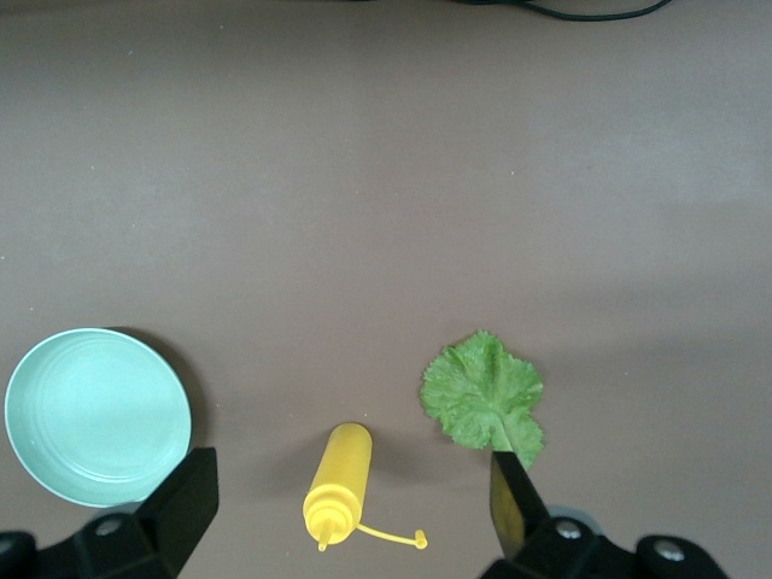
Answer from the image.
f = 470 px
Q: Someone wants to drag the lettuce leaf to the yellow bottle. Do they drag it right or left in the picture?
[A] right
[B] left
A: [B]
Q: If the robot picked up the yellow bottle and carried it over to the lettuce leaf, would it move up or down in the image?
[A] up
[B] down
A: [A]
